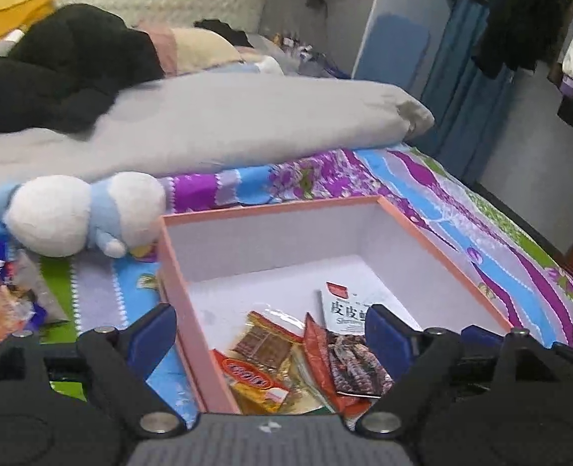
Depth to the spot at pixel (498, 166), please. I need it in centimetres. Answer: I'd estimate 219.3 cm.
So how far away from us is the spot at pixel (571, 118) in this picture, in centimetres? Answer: 134.9 cm, roughly.
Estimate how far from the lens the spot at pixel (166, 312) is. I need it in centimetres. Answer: Roughly 12.9 cm from the viewpoint.
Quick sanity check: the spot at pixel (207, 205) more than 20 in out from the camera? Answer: Yes
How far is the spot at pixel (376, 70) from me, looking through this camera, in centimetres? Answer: 183.0 cm from the camera.
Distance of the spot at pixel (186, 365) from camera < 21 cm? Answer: No
